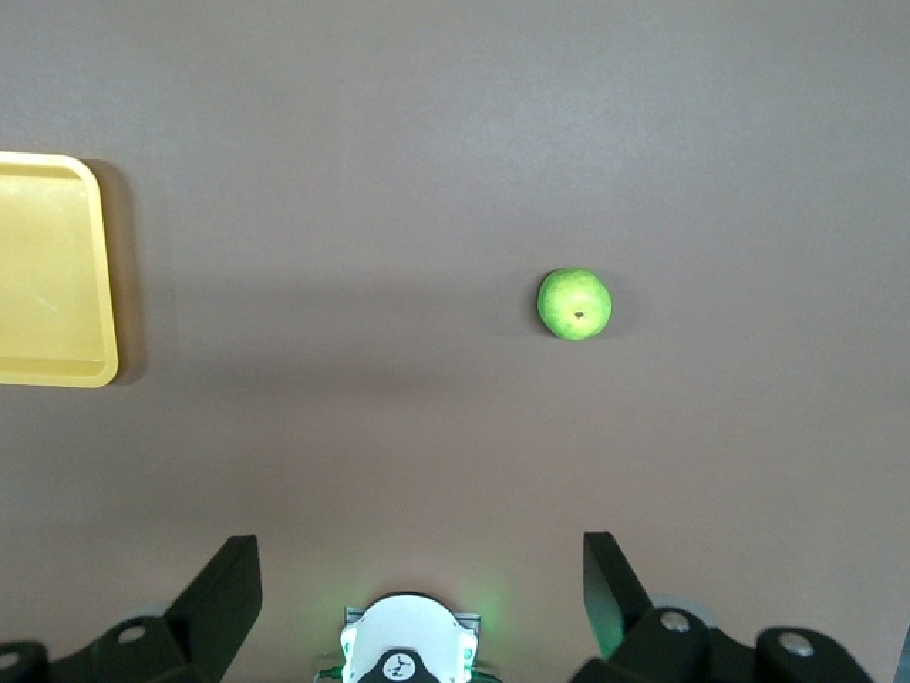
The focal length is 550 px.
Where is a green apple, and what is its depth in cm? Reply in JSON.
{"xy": [575, 305], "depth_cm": 57.6}
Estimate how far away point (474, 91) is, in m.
0.586
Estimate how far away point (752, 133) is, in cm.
59.1
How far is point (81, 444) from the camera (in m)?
0.702
